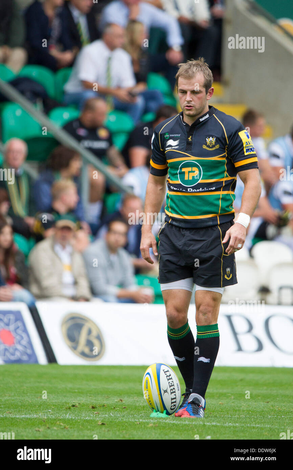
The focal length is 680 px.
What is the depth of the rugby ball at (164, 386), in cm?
463.3
